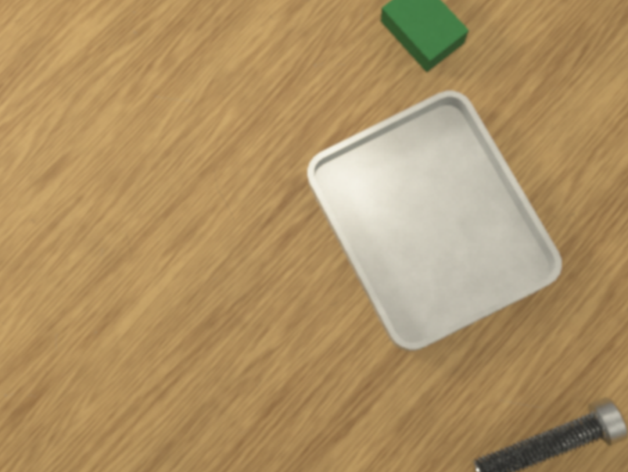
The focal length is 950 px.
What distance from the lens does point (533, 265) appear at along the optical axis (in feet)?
2.340

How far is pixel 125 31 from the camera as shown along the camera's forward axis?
2.497 feet

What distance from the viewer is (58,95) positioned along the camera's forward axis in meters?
0.752

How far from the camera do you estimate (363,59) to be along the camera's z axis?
75.1cm

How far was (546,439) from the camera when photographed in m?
0.670

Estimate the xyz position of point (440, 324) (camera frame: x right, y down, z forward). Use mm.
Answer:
(92, 64, 706)

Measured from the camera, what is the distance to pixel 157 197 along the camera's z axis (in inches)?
28.86

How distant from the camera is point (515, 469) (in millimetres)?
670

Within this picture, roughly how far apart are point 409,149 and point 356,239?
8.1 cm

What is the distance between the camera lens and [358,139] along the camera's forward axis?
714mm

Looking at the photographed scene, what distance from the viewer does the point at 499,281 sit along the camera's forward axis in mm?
711

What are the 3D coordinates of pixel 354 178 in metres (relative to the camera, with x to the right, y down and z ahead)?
(0.030, -0.044, 0.729)

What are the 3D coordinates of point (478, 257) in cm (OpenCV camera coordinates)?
(12.1, 1.6, 71.5)
